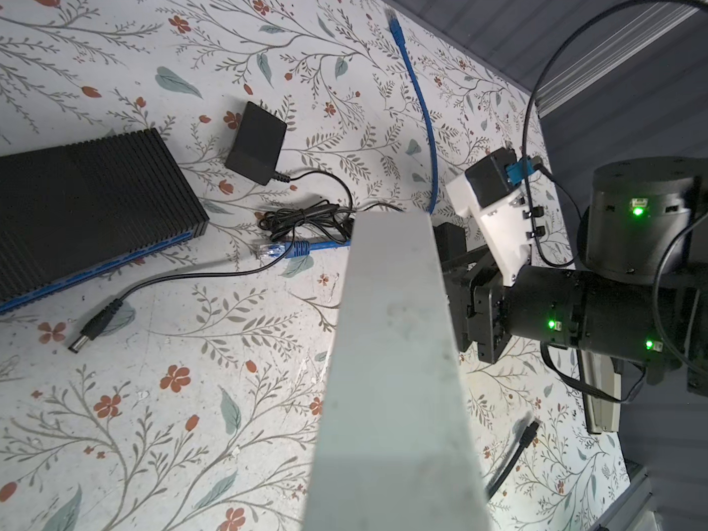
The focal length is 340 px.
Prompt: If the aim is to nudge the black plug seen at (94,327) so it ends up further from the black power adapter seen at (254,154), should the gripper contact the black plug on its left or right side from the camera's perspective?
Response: Right.

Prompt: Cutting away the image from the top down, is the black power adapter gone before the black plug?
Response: Yes.

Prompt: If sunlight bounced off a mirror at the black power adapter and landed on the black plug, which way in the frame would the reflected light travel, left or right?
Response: Left.

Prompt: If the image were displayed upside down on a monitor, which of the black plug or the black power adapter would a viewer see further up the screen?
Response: The black plug.

